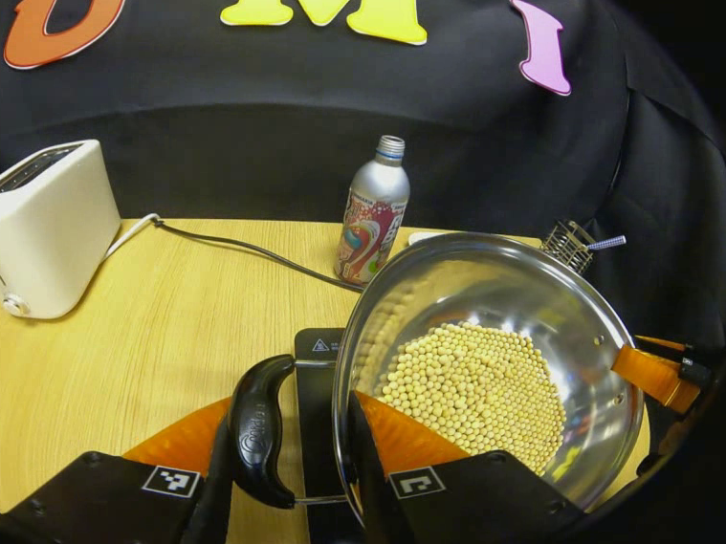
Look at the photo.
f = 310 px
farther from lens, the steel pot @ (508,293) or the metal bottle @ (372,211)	The metal bottle
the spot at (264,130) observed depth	42.5 centimetres
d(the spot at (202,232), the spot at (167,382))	23.9 centimetres
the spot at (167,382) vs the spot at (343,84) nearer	The spot at (167,382)
